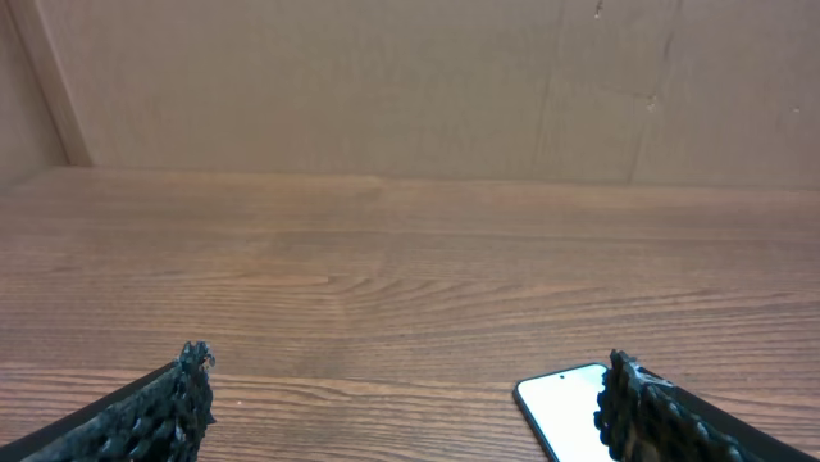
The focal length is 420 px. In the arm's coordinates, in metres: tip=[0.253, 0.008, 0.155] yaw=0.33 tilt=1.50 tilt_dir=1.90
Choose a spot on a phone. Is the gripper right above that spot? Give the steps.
Phone: at (556, 397)
Spot straight below the gripper: below the image
Offset right in the image ≈ 0.107 m
Offset up in the image ≈ 0.123 m
Image right, in the arm's axes = (cos(yaw), sin(yaw)) = (cos(0.33), sin(0.33)) = (0.946, 0.324)
Image up, in the arm's axes = (-sin(yaw), cos(yaw)) = (-0.324, 0.946)
Move = offset right × image right + offset up × image up = 0.107 × (0.946, 0.324) + 0.123 × (-0.324, 0.946) = (0.061, 0.151) m
Goal = tip + move = (0.253, 0.008) + (0.061, 0.151) = (0.314, 0.159) m
Length of the move = √(0.061² + 0.151²) = 0.163 m
Lined up (within 0.02 m)? 0.163 ≥ 0.02, so no
